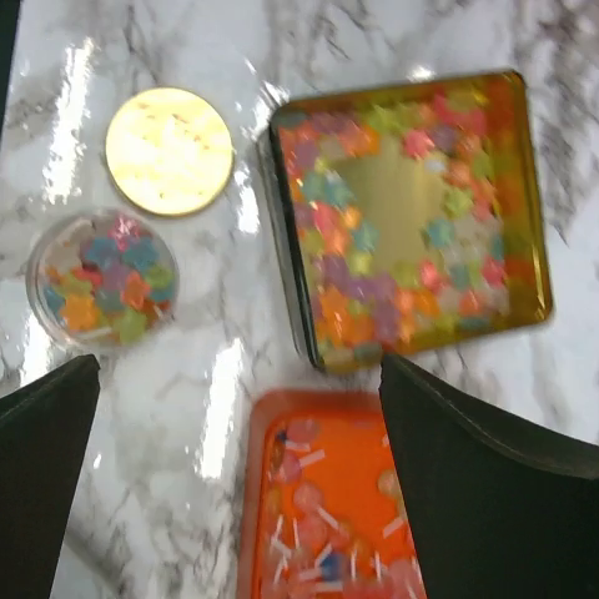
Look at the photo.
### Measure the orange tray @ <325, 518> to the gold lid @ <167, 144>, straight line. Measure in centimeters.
About 29 cm, straight-line.

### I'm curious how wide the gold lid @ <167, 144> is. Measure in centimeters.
Best guess: 8 cm.

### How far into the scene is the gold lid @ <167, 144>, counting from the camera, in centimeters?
The depth is 32 cm.

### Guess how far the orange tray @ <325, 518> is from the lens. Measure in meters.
It's 0.36 m away.

